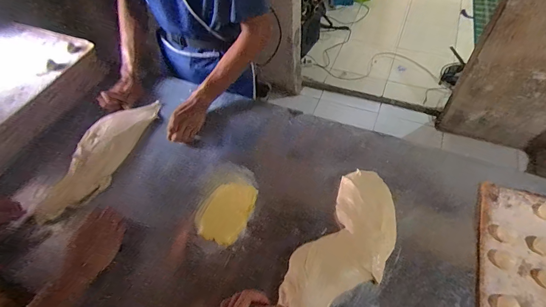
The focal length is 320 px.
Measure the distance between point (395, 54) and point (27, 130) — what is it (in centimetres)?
220.2

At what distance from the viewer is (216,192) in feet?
2.333

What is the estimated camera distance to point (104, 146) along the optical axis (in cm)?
76.3

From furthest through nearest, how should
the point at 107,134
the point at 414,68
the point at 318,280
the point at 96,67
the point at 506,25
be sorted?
the point at 414,68 > the point at 506,25 > the point at 96,67 > the point at 107,134 > the point at 318,280

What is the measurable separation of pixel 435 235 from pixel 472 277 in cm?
9.1

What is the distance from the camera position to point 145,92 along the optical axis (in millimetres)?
1037

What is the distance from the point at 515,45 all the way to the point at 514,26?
0.090 meters

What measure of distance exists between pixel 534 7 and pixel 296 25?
109.1 cm

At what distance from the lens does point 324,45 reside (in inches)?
97.01

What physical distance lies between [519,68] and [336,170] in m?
1.299

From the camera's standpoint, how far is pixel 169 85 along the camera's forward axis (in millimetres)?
929

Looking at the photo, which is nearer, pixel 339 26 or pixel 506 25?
pixel 506 25

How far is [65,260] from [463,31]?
2.769 metres

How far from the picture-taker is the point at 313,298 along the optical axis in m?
0.547

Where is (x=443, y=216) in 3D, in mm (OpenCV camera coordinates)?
(352, 131, 651)

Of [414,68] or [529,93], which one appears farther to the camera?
[414,68]

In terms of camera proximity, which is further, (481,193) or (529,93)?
(529,93)

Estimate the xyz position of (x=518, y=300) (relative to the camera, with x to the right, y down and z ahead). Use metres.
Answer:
(0.423, 0.253, 0.542)

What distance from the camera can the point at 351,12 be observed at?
8.709 ft

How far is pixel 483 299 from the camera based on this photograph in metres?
0.551

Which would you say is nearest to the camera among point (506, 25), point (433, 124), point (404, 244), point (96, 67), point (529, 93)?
point (404, 244)

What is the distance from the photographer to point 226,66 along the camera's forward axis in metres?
0.826

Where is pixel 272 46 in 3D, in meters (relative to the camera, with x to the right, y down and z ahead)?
(-0.002, -0.361, 1.056)
